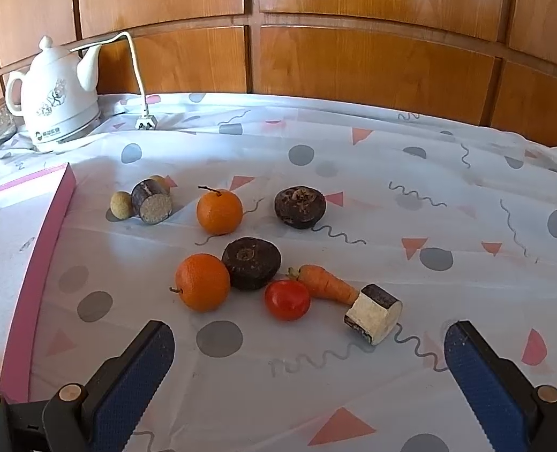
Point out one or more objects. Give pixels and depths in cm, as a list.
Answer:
- red tomato [287,300]: 20.9 cm
- small yellow fruit [119,205]: 29.0 cm
- patterned tablecloth [476,280]: 23.4 cm
- carrot [329,284]: 22.6 cm

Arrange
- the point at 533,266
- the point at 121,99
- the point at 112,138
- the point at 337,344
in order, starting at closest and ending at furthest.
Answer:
the point at 337,344 → the point at 533,266 → the point at 112,138 → the point at 121,99

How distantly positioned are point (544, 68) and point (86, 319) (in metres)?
0.654

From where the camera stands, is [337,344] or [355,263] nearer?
[337,344]

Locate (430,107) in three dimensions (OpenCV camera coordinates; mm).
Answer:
(232, -185, 446)

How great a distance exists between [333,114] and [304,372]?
36.4 centimetres

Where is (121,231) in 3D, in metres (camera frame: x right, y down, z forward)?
(-0.149, 0.005, 0.286)

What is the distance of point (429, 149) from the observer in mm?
359

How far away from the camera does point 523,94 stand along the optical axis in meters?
0.380

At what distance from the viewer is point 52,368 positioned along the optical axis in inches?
6.82

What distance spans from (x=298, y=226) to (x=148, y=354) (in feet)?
0.687

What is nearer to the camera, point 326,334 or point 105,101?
point 326,334

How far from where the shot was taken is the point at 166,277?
24.5 cm

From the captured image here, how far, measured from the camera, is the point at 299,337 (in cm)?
20.5

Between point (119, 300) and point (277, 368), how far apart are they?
0.422ft

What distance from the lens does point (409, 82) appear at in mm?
432

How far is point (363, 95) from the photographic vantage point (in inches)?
18.35

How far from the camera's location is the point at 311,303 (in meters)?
0.228
